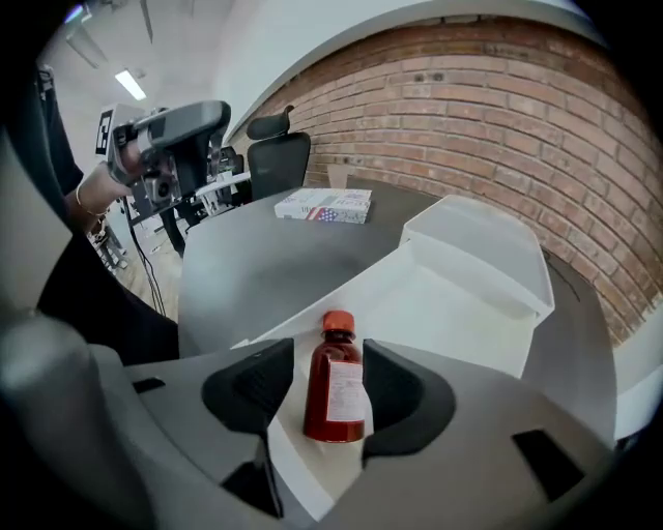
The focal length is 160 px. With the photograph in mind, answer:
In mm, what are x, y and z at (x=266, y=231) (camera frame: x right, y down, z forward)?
(-166, -82, 384)

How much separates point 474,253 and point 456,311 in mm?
73

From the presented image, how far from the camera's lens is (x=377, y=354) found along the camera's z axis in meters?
0.07

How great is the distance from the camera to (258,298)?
0.736 feet

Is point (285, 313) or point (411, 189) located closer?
point (285, 313)

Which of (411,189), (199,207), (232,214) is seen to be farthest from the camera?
(199,207)

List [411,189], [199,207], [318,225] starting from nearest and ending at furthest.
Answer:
[318,225] → [411,189] → [199,207]

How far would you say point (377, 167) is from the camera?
2.141ft

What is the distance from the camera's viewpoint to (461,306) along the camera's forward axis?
14.8 cm

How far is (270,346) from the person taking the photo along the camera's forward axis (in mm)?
76

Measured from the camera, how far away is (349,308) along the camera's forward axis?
0.528ft

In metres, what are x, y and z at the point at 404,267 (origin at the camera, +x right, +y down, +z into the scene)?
(0.096, 0.006, 0.192)

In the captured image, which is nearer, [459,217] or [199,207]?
[459,217]

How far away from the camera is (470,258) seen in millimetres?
133

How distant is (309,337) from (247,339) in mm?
98

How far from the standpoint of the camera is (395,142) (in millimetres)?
525

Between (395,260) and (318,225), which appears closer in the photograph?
(395,260)

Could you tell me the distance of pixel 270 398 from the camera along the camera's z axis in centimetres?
6.5

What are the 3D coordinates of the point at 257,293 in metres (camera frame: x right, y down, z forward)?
(-0.116, 0.048, 0.231)

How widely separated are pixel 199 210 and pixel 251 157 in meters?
2.28

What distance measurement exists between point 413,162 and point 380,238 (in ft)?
1.50

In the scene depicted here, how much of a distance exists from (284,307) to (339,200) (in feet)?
1.08

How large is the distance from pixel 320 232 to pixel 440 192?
502mm
